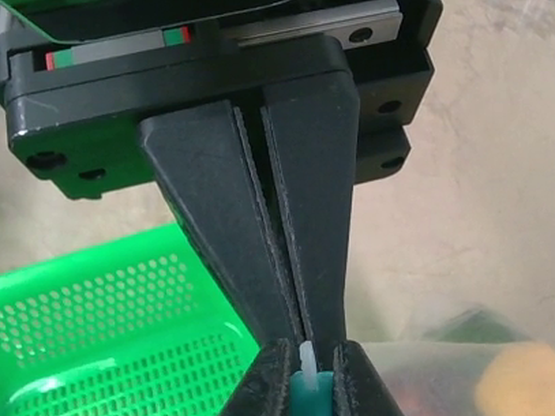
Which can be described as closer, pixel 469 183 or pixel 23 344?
pixel 23 344

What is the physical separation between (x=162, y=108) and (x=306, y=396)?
0.061 meters

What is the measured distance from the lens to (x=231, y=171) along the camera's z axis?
0.108 meters

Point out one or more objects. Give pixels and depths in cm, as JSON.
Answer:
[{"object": "food", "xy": [536, 403], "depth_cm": 39.3}]

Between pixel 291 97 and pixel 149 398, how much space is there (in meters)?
0.345

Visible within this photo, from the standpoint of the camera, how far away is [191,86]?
4.27 inches

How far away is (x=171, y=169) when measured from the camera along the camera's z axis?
0.108m

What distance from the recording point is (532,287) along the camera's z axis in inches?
17.45

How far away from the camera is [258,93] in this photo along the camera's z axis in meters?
0.111

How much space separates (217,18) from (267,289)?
0.193 feet

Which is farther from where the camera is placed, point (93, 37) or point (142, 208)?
point (142, 208)

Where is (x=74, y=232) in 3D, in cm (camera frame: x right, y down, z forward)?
(-17.9, 2.1, 48.5)

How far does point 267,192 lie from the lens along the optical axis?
11.7 cm

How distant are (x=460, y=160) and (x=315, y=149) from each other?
1.451ft

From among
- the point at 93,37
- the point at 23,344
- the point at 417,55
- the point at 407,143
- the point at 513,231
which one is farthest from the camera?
the point at 513,231

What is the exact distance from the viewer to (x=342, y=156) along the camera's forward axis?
0.112m

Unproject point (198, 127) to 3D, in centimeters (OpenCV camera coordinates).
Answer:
(-1.6, -1.6, 10.9)

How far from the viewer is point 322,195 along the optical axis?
0.111 m
